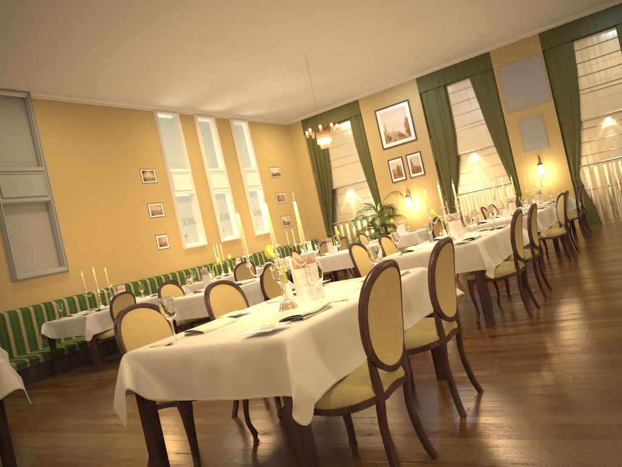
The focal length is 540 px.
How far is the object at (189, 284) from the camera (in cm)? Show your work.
Endpoints: (188, 275), (192, 293)
Real size ≈ 22.1 cm
Size in the image = √((192 − 188)² + (293 − 275)²) = 18 px
Distance = focal length × real size ÷ size in the image = 540 × 22.1 ÷ 18 = 663.0 cm
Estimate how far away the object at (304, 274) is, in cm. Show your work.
Endpoints: (303, 254), (313, 300)
Real size ≈ 27.6 cm
Size in the image = √((313 − 303)² + (300 − 254)²) = 47 px
Distance = focal length × real size ÷ size in the image = 540 × 27.6 ÷ 47 = 317.1 cm
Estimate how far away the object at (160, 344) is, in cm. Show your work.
Endpoints: (149, 347), (175, 341)
Real size ≈ 13.1 cm
Size in the image = √((175 − 149)² + (347 − 341)²) = 27 px
Distance = focal length × real size ÷ size in the image = 540 × 13.1 ÷ 27 = 262.0 cm
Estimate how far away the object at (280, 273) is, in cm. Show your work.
Endpoints: (265, 246), (286, 310)
Real size ≈ 40.1 cm
Size in the image = √((286 − 265)² + (310 − 246)²) = 67 px
Distance = focal length × real size ÷ size in the image = 540 × 40.1 ÷ 67 = 323.2 cm
